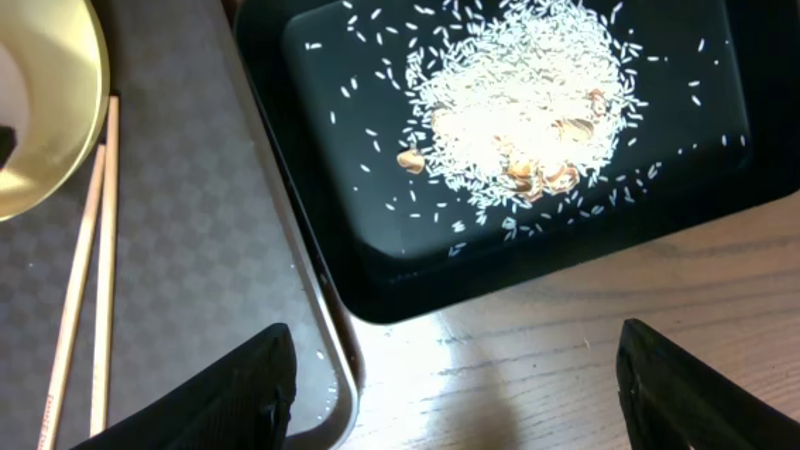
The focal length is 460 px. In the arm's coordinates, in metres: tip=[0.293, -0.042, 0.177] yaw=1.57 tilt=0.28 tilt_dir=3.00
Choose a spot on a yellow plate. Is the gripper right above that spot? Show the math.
Yellow plate: pixel (51, 35)
Where the gripper would land: (436, 204)
Offset right in the picture ~ -0.210 m
Offset up in the picture ~ 0.096 m
Picture right, in the arm's axes = (cos(yaw), sin(yaw)) = (cos(1.57), sin(1.57)) = (0.001, 1.000)
Picture up, in the arm's axes = (-sin(yaw), cos(yaw)) = (-1.000, 0.001)
Move = offset right * picture right + offset up * picture up = -0.210 * (0.001, 1.000) + 0.096 * (-1.000, 0.001) = (-0.096, -0.210) m
Target = tip + move = (0.293, -0.042) + (-0.096, -0.210) = (0.197, -0.252) m
Distance to move = sqrt((-0.096)**2 + (-0.210)**2) = 0.231 m
Lined up (within 0.02 m)? 0.231 >= 0.02, so no
